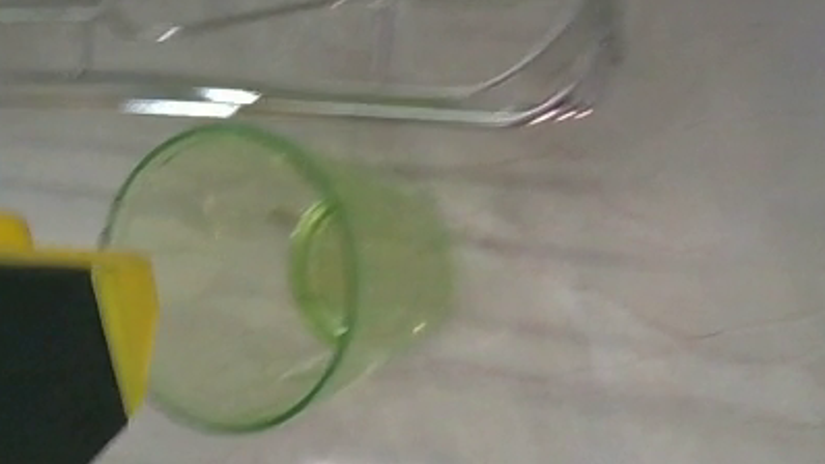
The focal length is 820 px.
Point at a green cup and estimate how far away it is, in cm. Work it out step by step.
Pixel: (299, 266)
Edges: (238, 126), (323, 394)
Span in pixels = √((323 - 238)² + (394 - 126)²) = 281 px
Physical span ≈ 9.7 cm
Depth = focal length × physical span / span in pixels = 820 × 9.7 / 281 = 28.3 cm
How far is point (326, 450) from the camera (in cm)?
27.8
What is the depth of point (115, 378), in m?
0.17
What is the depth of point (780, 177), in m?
0.22
